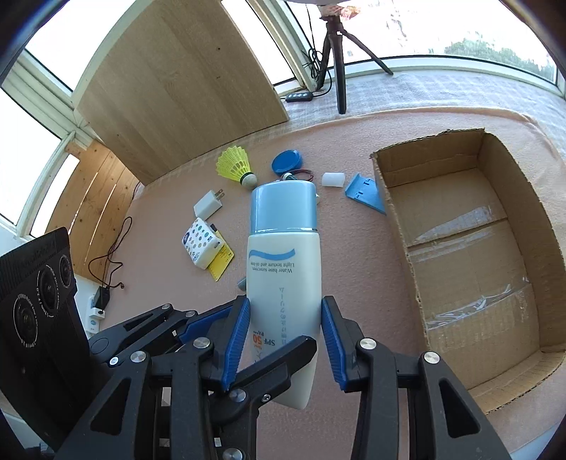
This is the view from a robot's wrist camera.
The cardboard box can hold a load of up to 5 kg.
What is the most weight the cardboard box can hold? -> 5 kg
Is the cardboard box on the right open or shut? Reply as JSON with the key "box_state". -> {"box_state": "open"}
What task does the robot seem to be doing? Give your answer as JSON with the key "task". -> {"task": "picking up a bottle, perhaps to put it in the cardboard box"}
The spot located at (201, 247) vs the spot at (180, 321): how much deeper into the scene is the first? [centimetres] Round it. -> ~18 cm
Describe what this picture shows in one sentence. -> A black gripper with blue pads is around a white bottle with a blue cap, above a table with a yellow shuttlecock, other small items and a cardboard box.
How far into the scene is the shuttlecock located at (236, 165), counting from the camera? [centimetres] Round it. -> ~34 cm
Give the depth of the sunscreen bottle located at (285, 269) relative to the camera. [centimetres] Round it. -> ~11 cm
the depth at the spot at (380, 108)? [centimetres] Round it. -> ~31 cm
